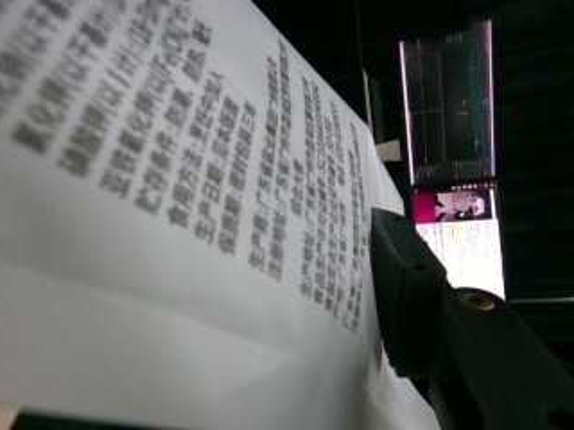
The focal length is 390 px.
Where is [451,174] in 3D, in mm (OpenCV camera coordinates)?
(1577, -388, 3696)

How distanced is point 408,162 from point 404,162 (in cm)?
3.7

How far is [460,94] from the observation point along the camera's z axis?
354.4 cm

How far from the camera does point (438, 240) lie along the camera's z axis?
3.71 metres

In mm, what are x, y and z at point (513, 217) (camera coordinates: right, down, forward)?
(2118, 25, 3565)

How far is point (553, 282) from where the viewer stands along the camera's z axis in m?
3.55

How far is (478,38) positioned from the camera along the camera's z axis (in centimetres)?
342.2

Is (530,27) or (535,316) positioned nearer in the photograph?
(530,27)

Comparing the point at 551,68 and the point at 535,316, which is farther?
the point at 535,316

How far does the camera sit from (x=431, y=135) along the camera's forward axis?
3677mm

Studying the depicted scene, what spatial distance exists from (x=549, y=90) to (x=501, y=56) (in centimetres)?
51.7

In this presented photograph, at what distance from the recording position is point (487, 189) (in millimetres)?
3603

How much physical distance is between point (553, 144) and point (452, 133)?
861 millimetres

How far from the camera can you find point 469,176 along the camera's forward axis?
11.993 feet

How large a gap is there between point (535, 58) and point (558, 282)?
2.05 meters

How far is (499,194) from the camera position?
3571 millimetres
